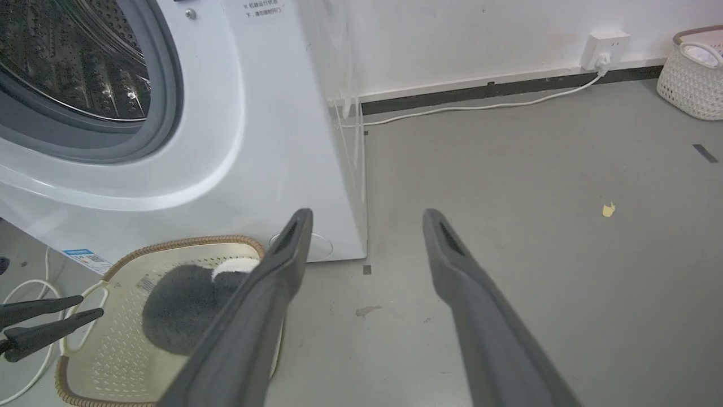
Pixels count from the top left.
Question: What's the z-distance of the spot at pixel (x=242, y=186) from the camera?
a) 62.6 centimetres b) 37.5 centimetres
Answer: b

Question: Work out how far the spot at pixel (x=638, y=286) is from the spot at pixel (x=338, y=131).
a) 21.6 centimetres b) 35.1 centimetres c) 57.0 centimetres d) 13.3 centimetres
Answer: c

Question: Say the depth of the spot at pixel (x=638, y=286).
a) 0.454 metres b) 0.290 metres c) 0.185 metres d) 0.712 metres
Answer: a

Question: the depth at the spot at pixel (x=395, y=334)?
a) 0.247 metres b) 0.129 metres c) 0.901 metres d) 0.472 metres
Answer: d

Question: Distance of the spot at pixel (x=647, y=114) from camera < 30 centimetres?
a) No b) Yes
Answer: a

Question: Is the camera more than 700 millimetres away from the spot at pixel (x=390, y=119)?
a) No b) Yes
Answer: b

